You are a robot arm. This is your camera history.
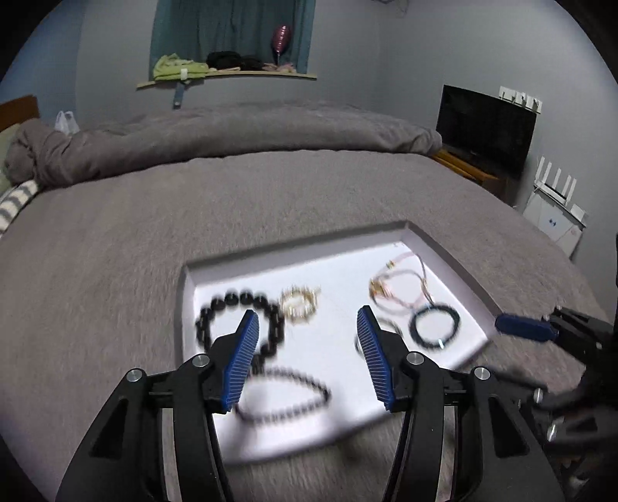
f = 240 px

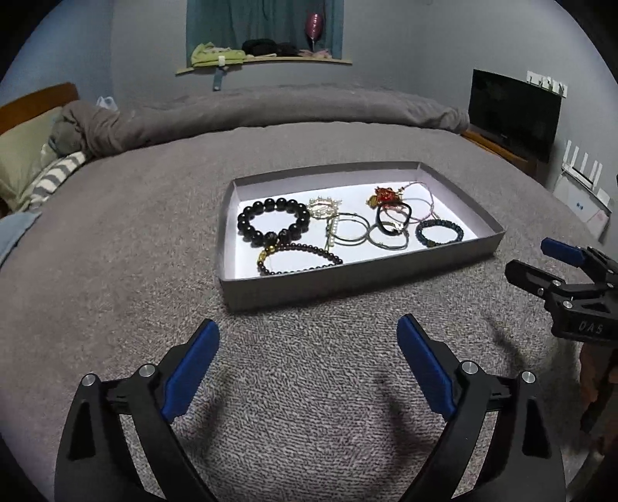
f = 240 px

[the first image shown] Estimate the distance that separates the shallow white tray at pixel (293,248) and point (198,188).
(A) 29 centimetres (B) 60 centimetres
A
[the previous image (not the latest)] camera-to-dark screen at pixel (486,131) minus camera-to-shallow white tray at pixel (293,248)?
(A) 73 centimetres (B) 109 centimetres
A
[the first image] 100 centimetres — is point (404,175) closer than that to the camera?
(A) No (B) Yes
B
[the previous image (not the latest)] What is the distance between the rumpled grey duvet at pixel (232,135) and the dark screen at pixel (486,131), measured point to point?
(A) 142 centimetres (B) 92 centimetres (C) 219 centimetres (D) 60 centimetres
A
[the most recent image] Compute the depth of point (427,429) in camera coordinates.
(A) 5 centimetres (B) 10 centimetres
B
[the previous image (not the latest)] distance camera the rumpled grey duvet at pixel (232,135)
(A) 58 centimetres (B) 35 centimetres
A
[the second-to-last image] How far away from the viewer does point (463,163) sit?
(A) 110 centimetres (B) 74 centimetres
A
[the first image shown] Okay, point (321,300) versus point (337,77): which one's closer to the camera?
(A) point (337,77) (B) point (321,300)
B
